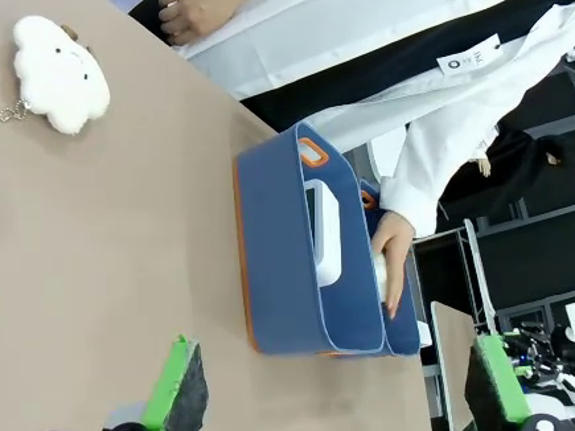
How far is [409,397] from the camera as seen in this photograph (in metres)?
0.968

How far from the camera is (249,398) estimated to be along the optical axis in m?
0.481

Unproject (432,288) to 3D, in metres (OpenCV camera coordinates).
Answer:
(1.606, 0.816, 5.111)

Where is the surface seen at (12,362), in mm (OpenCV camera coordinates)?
(-180, 95, 267)

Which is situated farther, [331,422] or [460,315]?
[460,315]

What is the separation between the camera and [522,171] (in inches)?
110.15

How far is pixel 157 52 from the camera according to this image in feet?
1.663

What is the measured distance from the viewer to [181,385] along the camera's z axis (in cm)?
12.0

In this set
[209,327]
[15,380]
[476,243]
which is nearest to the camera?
[15,380]

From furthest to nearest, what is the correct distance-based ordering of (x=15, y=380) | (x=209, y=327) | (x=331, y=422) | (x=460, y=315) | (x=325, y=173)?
(x=460, y=315) → (x=325, y=173) → (x=331, y=422) → (x=209, y=327) → (x=15, y=380)

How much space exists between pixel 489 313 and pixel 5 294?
16.375ft

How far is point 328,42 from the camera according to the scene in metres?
0.613

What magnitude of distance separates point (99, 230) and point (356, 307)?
395mm

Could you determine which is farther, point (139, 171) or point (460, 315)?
point (460, 315)

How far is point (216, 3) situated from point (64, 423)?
505 mm

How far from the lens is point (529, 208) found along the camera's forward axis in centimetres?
463.8

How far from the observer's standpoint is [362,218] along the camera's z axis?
69.1cm

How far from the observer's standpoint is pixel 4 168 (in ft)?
0.992

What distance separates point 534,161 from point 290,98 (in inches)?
103.16

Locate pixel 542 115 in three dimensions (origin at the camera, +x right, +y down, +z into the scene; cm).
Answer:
(281.3, -111.6, 472.0)

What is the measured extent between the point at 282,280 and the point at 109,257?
0.644 ft

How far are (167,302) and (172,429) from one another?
1.067 feet

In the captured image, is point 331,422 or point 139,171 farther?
point 331,422
